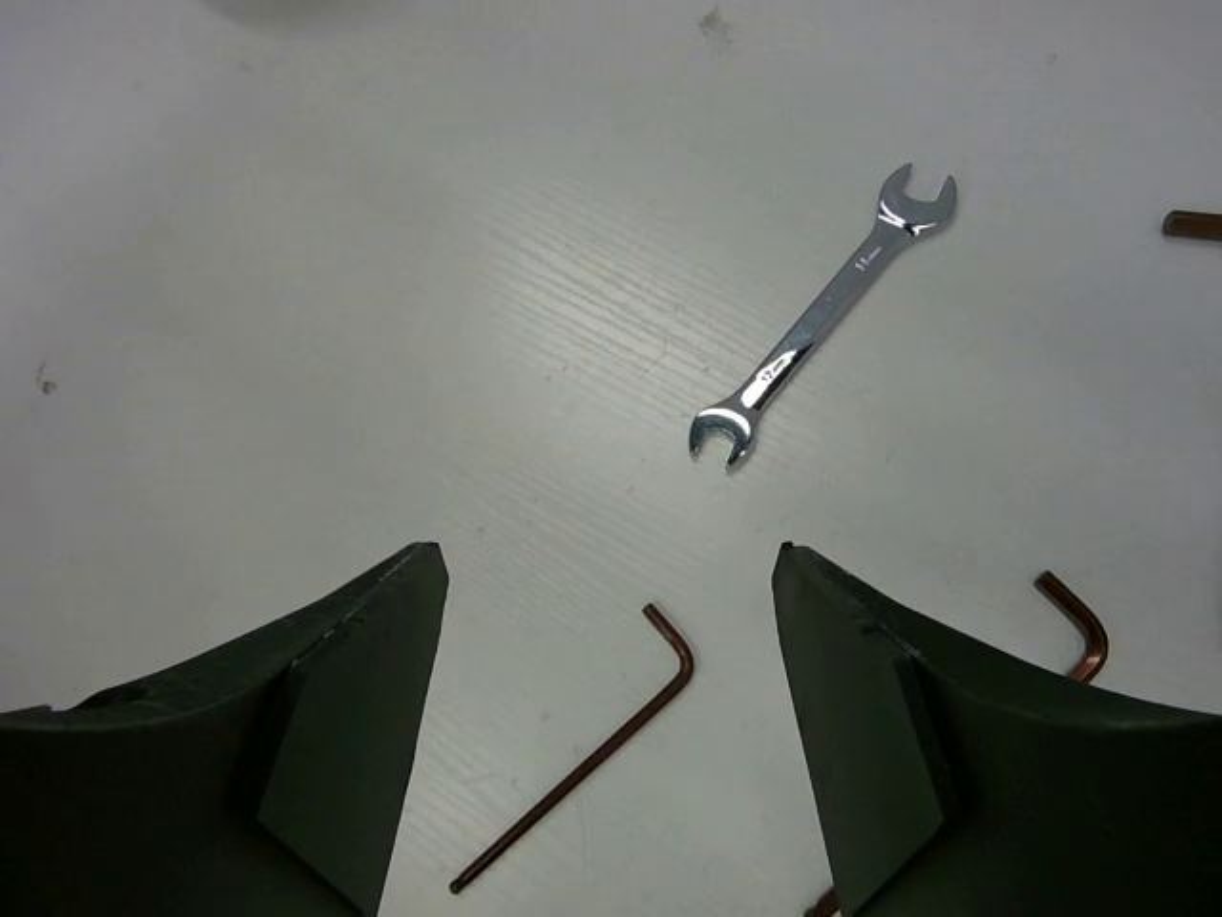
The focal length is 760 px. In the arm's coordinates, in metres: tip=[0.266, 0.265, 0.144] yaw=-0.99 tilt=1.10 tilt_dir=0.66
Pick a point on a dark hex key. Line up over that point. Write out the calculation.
Dark hex key: at (598, 751)
Where the gripper would land: (672, 596)
Error right in the image: about -0.029 m
Error up in the image: about -0.057 m
Image right, in the arm's axes = (cos(yaw), sin(yaw)) = (cos(-0.99), sin(-0.99)) = (0.549, -0.836)
Image up, in the arm's axes = (-sin(yaw), cos(yaw)) = (0.836, 0.549)
Move = error right * image right + error up * image up = -0.029 * (0.549, -0.836) + (-0.057) * (0.836, 0.549) = (-0.064, -0.007) m
New position = tip + move = (0.266, 0.265) + (-0.064, -0.007) = (0.202, 0.258) m
Distance to move = sqrt((-0.064)^2 + (-0.007)^2) = 0.064 m
Lined up to begin with (within 0.02 m)? 0.064 >= 0.02, so no
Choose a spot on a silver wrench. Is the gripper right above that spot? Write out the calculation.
Silver wrench: at (827, 316)
Where the gripper would land: (672, 596)
Error right in the image: about 0.063 m
Error up in the image: about 0.107 m
Image right, in the arm's axes = (cos(yaw), sin(yaw)) = (cos(-0.99), sin(-0.99)) = (0.549, -0.836)
Image up, in the arm's axes = (-sin(yaw), cos(yaw)) = (0.836, 0.549)
Move = error right * image right + error up * image up = 0.063 * (0.549, -0.836) + 0.107 * (0.836, 0.549) = (0.124, 0.006) m
New position = tip + move = (0.266, 0.265) + (0.124, 0.006) = (0.390, 0.271) m
Distance to move = sqrt(0.124^2 + 0.006^2) = 0.124 m
Lined up (within 0.02 m)? 0.124 >= 0.02, so no
